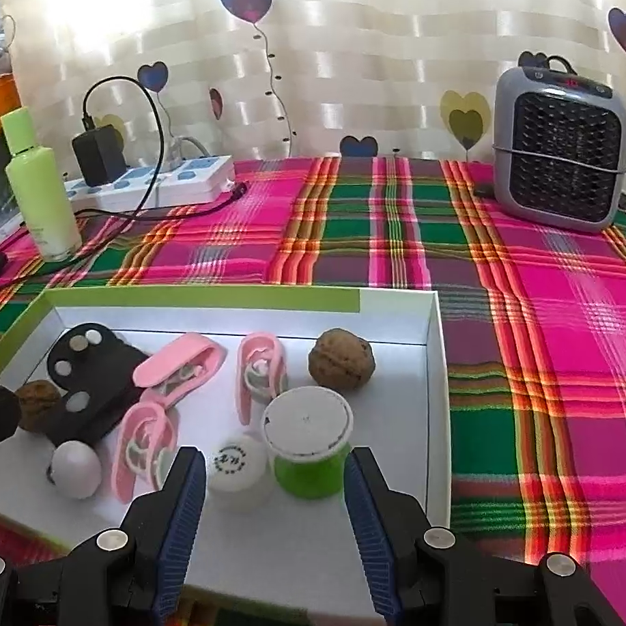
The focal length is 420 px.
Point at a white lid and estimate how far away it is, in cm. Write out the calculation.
Pixel: (309, 420)
Opposite edges: (261, 424), (352, 424)
Apparent span = 352 - 261 = 91 px
True span ≈ 3.3 cm
Depth = focal length · true span / apparent span = 420 · 3.3 / 91 = 15.2 cm
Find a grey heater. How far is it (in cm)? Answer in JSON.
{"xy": [560, 127], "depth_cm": 22.8}
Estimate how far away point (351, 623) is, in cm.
10.6
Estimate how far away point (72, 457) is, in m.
0.165
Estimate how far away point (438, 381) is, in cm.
16.6
